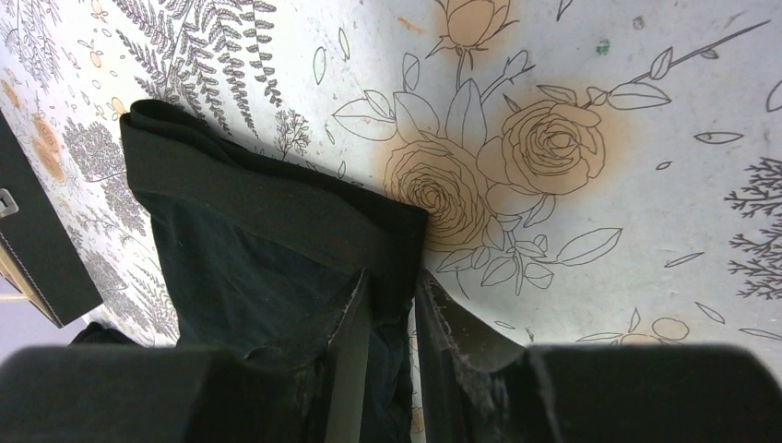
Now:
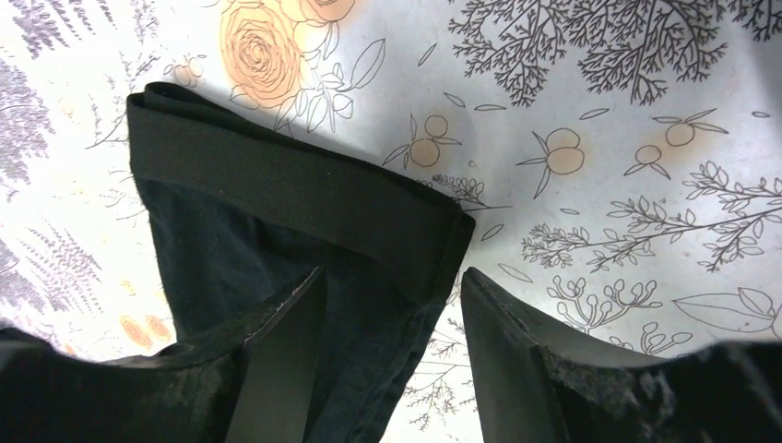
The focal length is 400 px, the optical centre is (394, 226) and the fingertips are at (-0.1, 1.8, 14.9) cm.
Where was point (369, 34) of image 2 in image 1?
[599, 219]
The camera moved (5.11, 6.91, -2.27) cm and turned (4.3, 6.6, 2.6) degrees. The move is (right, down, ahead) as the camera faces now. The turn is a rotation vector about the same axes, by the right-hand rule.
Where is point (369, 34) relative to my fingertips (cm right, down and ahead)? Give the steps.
Same point in image 1: (599, 219)
Lens distortion: small
Without the rotation = (599, 219) rotated by (-4.3, -6.6, -2.6) degrees = (544, 241)
Parallax in y = 241 - 34 = 207 px
Pixels from centre = 241 - 226 = 15 px
Depth = (focal length * move down - pixels from centre * move ahead) / parallax = (400 * 6.91 - 15 * (-2.27)) / 207 = (2764 - (-34.05)) / 207 = 2798.05 / 207 = 13.5 cm
Right of the camera = (x - centre x) * depth / focal length = (369 - 394) * 13.5 / 400 = -0.8 cm
Down from the camera = (y - centre y) * depth / focal length = (34 - 226) * 13.5 / 400 = -6.5 cm
Offset = (right, down, depth) - fingertips = (-0.8, -6.5, 13.5) - (-0.1, 1.8, 14.9) = (-0.7, -8.3, -1.4) cm
Between the fingers? no
